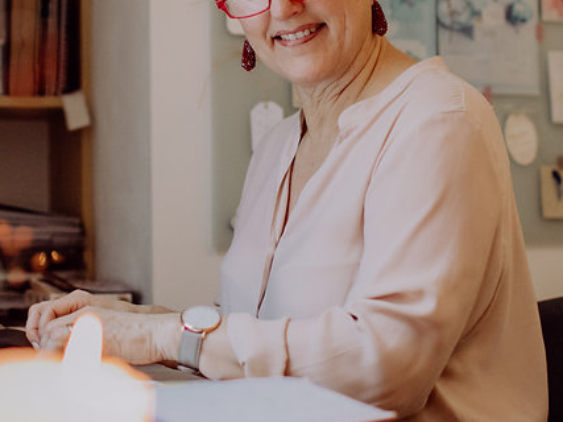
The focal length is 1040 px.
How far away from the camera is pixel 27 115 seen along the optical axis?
8.14 ft

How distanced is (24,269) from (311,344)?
4.03ft

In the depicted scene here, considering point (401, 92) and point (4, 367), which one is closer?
point (4, 367)

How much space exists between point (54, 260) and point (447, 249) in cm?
128

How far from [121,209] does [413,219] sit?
1038 millimetres

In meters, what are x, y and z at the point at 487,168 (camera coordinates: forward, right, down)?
(1.23, 0.24, -0.05)

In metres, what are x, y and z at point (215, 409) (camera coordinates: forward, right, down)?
(0.85, -0.05, 0.16)

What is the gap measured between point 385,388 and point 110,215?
3.88 ft

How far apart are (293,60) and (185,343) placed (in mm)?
518

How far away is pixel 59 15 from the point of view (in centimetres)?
228

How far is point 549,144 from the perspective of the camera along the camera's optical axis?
2.23m

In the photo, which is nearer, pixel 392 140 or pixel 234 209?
pixel 392 140

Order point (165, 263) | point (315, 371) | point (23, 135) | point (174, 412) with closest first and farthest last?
point (174, 412) → point (315, 371) → point (165, 263) → point (23, 135)

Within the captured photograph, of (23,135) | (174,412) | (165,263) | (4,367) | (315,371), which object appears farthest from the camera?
(23,135)

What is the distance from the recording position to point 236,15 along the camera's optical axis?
5.08 ft

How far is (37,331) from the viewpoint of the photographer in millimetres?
1399

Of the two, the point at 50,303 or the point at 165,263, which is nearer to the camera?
the point at 50,303

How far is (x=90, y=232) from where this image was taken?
2.30 meters

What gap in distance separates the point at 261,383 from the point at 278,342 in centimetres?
19

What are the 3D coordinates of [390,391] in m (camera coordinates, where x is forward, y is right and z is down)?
(1.14, 0.12, 0.19)

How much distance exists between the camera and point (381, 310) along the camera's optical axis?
1.14 metres

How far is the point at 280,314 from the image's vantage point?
4.68ft

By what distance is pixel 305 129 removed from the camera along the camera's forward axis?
170cm
